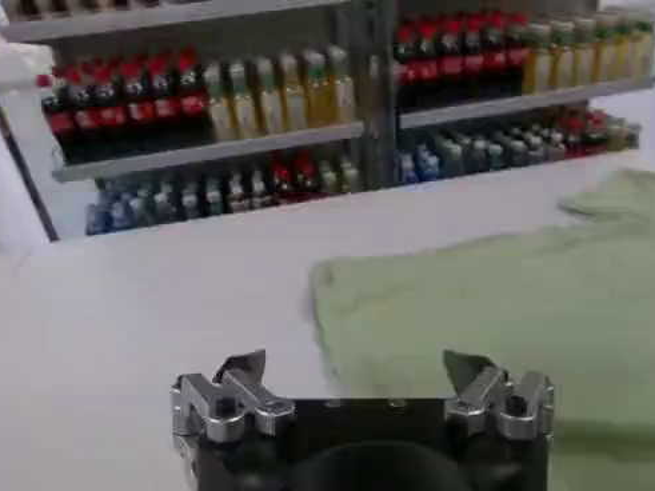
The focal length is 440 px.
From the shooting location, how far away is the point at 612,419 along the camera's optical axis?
0.283 metres

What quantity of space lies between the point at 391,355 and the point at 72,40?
1510 mm

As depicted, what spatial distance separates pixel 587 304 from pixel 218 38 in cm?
139.1

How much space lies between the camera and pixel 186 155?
1253mm

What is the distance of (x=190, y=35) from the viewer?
4.601 feet

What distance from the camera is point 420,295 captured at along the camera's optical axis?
42.2 cm

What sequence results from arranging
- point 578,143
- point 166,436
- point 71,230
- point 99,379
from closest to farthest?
point 166,436, point 99,379, point 578,143, point 71,230

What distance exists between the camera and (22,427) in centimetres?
33.1

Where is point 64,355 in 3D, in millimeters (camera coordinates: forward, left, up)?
(399, 240, -101)

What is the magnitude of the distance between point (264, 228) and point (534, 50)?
46.31 inches

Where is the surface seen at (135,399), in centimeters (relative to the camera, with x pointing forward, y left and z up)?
(34.3, 15.1, -12.1)

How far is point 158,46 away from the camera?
4.588 feet

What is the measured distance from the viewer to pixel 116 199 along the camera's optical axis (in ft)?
4.543

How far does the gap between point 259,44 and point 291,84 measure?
30.6 cm

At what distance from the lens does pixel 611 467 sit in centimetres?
25.9

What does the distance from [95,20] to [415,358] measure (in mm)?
1191

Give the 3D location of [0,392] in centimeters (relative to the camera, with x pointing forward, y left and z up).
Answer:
(36.5, 27.3, -12.3)

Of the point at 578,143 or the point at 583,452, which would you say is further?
the point at 578,143

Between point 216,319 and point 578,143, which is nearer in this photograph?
point 216,319

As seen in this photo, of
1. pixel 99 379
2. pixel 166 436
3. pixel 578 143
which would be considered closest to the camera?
pixel 166 436

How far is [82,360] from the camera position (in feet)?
1.284

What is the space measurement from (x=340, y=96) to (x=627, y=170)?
834mm

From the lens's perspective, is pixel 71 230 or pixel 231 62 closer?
pixel 231 62
